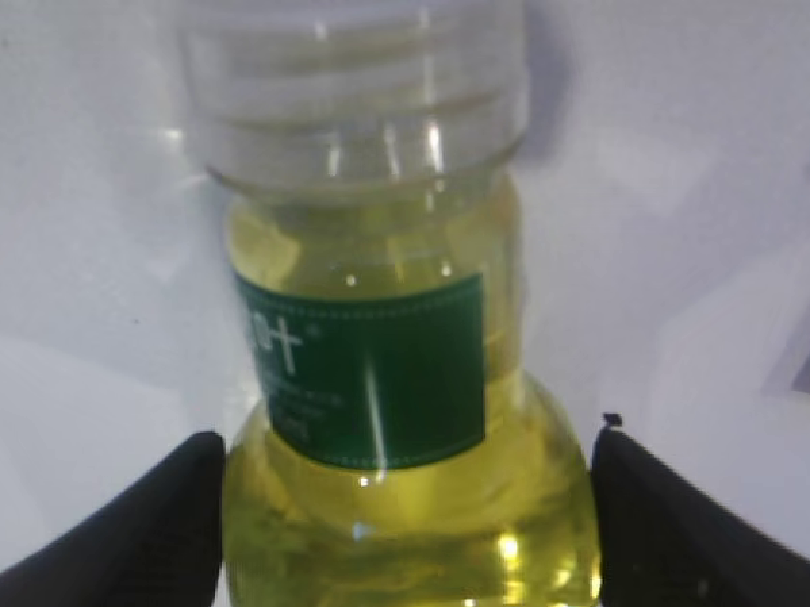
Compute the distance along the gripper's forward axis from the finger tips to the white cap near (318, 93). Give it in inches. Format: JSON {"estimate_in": 0.5}
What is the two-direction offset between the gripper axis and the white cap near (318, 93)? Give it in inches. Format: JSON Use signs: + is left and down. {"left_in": 0.6, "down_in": -2.6}
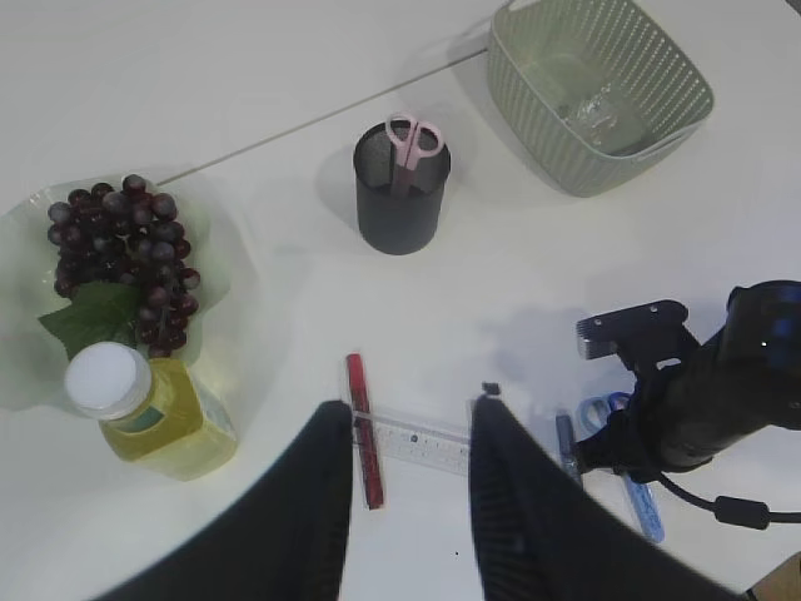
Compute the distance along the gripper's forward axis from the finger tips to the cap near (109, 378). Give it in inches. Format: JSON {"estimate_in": 7.6}
